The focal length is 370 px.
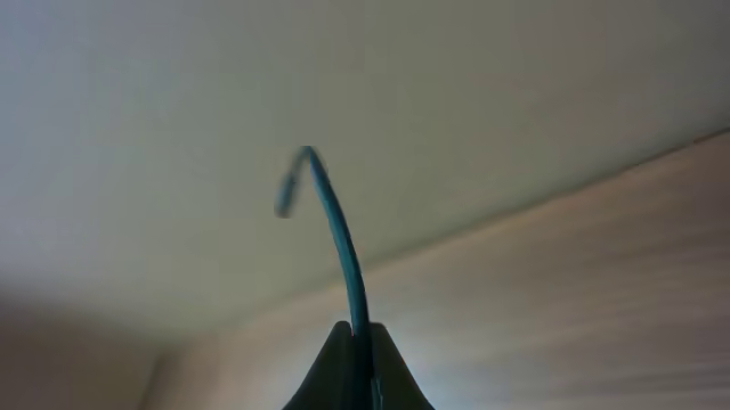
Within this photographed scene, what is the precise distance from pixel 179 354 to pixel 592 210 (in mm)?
924

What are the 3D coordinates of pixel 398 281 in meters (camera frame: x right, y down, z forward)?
(0.057, 0.121, 0.573)

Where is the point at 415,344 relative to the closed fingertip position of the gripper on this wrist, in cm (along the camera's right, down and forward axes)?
(7.3, 15.4, 40.0)

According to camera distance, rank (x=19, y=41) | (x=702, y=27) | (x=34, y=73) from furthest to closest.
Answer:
(x=34, y=73), (x=19, y=41), (x=702, y=27)

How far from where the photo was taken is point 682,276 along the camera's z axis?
1.147 ft

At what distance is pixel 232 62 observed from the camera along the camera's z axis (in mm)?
368

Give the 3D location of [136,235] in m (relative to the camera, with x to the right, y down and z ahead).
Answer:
(-0.372, 0.052, 0.607)

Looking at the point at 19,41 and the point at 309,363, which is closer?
the point at 19,41

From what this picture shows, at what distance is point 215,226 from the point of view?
1.908ft

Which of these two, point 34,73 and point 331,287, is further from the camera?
point 331,287

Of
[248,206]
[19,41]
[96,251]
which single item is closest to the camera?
[19,41]

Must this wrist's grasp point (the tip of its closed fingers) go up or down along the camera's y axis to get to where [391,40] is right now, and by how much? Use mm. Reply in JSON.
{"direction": "up", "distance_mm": 188}

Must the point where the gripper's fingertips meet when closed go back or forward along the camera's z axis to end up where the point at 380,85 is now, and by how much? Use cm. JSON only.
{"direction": "forward", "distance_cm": 28.9}

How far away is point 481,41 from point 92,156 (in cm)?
48.4

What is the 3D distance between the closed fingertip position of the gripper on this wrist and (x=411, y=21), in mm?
313

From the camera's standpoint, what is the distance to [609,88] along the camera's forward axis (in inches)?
14.66

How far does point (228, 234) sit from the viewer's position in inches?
23.56

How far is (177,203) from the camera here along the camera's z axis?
54.3 centimetres

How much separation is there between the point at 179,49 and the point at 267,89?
0.293 feet

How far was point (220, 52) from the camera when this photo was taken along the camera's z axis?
14.19 inches

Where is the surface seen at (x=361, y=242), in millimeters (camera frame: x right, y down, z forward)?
(-1, 62, 601)

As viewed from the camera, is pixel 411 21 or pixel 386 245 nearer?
pixel 411 21

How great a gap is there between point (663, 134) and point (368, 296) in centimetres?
44.0

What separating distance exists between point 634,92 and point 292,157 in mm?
383

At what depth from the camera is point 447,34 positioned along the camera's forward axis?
1.113 ft

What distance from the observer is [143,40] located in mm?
350

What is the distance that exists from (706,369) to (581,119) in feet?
0.837
